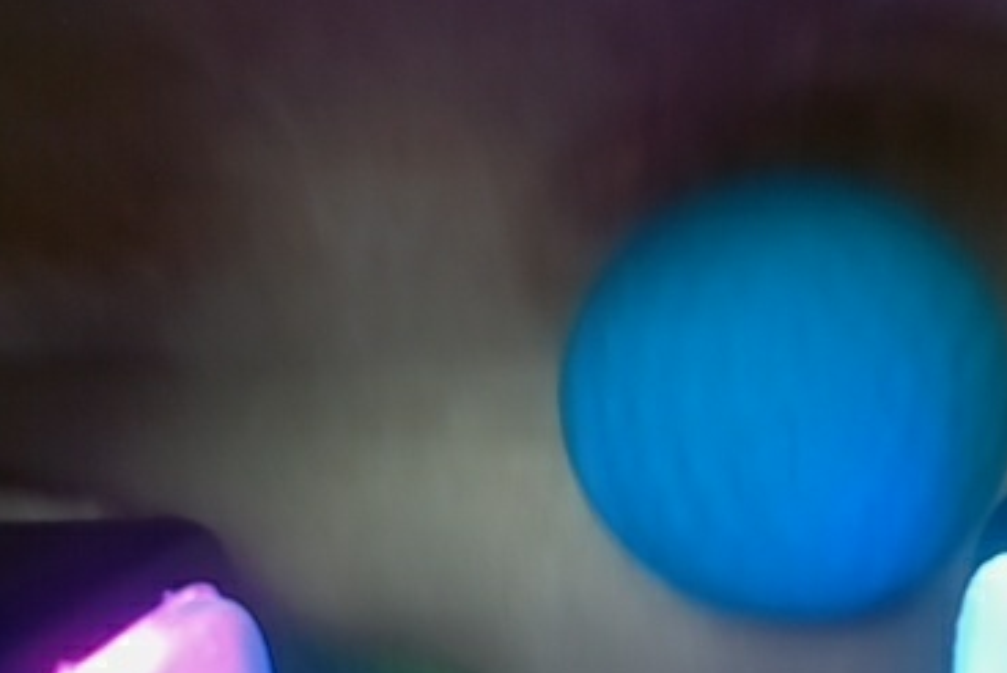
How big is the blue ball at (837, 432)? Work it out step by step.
Real size ≈ 3.7 cm
Endpoints: (616, 255), (961, 532)
Apparent size = √((961 − 616)² + (532 − 255)²) = 442 px
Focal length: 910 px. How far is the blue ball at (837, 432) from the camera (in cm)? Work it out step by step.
Depth = focal length × real size ÷ apparent size = 910 × 3.7 ÷ 442 = 7.6 cm
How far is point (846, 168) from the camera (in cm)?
9.3
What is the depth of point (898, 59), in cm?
8.3
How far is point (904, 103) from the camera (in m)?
0.088
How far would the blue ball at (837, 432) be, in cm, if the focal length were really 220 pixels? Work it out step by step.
Depth = focal length × real size ÷ apparent size = 220 × 3.7 ÷ 442 = 1.8 cm
